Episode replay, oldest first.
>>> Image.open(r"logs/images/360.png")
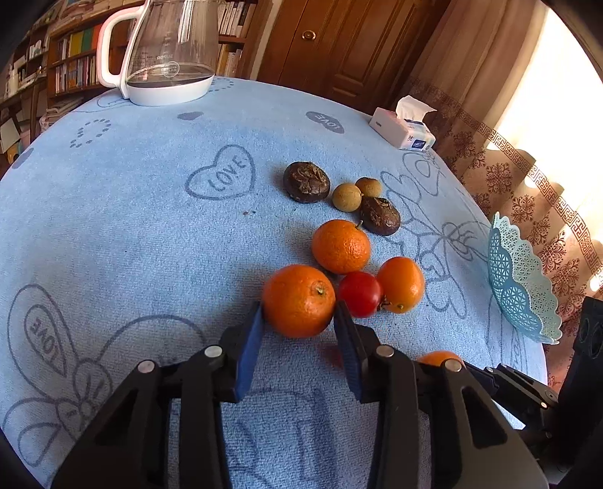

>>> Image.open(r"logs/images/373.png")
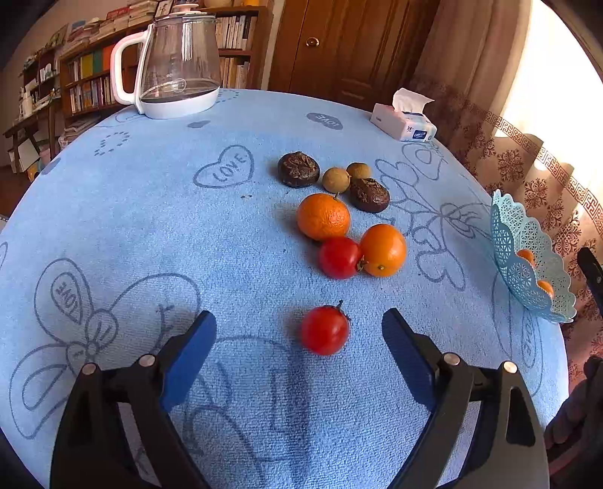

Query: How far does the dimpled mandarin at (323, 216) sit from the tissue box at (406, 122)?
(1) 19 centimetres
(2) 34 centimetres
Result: (2)
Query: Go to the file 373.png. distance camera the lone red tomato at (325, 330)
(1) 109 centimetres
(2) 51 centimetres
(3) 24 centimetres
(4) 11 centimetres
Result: (4)
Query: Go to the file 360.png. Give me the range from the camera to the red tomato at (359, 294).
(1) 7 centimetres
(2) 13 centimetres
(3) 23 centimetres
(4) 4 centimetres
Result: (2)
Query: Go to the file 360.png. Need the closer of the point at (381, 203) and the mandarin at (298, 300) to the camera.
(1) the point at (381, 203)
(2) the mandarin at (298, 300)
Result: (2)
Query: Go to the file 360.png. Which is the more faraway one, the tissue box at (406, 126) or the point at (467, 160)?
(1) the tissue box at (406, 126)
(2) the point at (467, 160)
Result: (2)
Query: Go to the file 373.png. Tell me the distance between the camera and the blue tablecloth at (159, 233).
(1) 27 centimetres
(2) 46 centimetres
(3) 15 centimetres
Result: (3)
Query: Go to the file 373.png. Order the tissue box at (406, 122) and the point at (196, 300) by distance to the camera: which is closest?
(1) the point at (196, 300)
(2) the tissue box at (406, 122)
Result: (1)
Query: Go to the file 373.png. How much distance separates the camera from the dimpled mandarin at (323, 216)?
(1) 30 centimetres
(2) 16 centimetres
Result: (2)
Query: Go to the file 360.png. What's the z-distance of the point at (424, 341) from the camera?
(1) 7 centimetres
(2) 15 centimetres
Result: (2)
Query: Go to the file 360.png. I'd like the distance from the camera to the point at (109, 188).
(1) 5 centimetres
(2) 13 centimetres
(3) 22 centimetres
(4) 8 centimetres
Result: (2)
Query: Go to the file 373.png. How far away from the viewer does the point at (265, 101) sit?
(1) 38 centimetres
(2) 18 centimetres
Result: (1)
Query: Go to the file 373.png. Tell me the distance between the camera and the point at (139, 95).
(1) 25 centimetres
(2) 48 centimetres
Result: (1)
